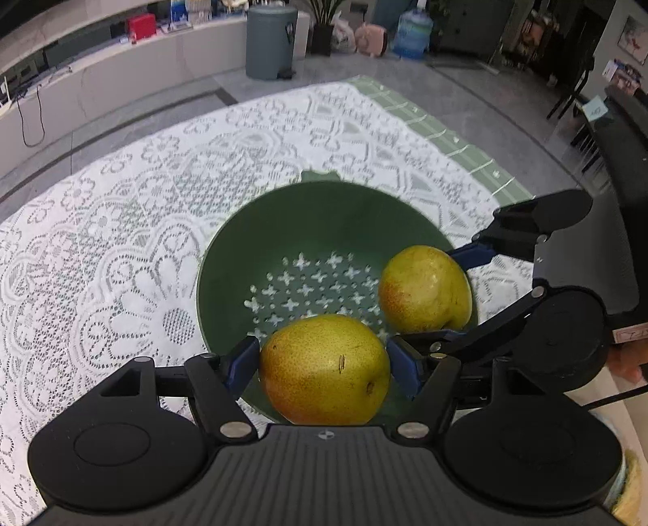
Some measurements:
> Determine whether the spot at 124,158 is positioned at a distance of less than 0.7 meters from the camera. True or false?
true
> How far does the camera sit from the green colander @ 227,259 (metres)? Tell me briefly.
Estimated at 0.217 meters.
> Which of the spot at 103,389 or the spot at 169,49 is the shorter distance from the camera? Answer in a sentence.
The spot at 103,389 is nearer.
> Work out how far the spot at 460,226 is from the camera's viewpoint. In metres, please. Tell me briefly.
Around 0.359 meters.
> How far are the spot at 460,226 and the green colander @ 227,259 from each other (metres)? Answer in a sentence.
My estimate is 0.289 meters.
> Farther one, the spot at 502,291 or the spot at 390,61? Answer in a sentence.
The more distant is the spot at 390,61.
